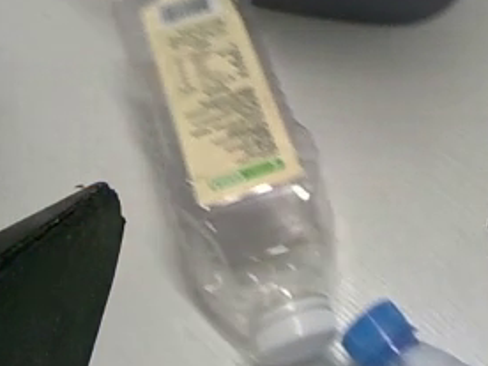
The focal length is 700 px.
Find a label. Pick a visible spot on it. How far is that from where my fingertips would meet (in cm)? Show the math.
Where the fingertips would meet: pixel (305, 202), depth ≈ 14.9 cm
Label: pixel (234, 137), depth ≈ 33.9 cm
Ahead = object depth - fingertip depth = 33.9 - 14.9 = 19.0 cm
Right of the fingertips ≈ -4.3 cm
Down from the fingertips ≈ -1.1 cm
Total distance = √(ahead² + right² + down²) = √(19.0² + (-4.3)² + (-1.1)²) = 19.5 cm
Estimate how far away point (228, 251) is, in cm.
32.4
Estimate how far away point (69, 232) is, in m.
0.12
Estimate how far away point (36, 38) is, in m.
0.48
